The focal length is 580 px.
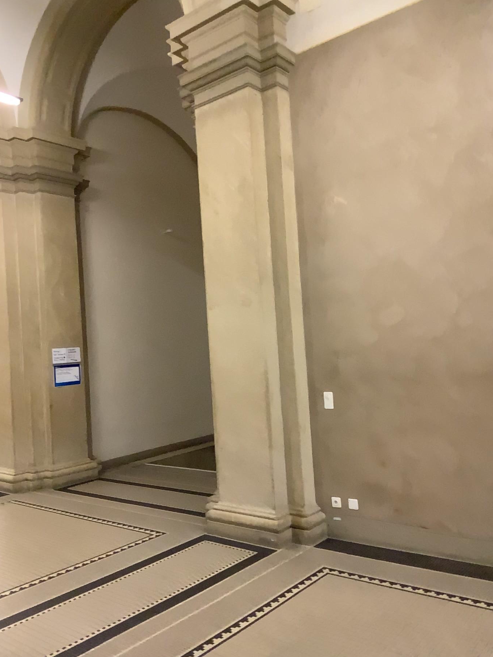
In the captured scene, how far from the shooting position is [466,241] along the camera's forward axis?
13.8ft

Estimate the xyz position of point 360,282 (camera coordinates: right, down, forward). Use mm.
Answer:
(936, -377, 4752)

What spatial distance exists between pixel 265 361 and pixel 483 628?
251 centimetres

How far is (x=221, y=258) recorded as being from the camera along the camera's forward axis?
4950 millimetres

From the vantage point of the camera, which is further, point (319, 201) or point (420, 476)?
point (319, 201)

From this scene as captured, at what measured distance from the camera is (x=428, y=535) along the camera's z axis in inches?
174

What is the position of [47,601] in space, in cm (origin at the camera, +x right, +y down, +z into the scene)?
(-133, 182, 390)

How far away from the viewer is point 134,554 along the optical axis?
4645 millimetres

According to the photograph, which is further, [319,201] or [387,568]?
[319,201]

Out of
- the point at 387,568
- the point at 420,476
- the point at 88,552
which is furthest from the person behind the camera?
the point at 88,552

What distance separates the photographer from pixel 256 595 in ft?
12.4

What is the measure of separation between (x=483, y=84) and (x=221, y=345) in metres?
2.79

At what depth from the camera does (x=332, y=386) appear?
4946 mm

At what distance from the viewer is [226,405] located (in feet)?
16.3

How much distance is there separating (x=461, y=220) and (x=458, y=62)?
3.78 feet

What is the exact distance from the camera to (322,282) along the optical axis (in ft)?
16.3

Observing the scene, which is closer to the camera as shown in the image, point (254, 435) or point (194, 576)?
point (194, 576)

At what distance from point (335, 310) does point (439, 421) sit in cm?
123

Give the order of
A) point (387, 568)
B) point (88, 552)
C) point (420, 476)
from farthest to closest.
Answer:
point (88, 552) > point (420, 476) > point (387, 568)

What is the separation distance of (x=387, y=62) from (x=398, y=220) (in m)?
1.27

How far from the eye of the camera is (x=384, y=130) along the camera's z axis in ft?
15.0

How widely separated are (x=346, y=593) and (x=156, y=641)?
125 cm

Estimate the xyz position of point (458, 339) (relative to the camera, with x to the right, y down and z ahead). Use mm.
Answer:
(1562, 84, 4265)
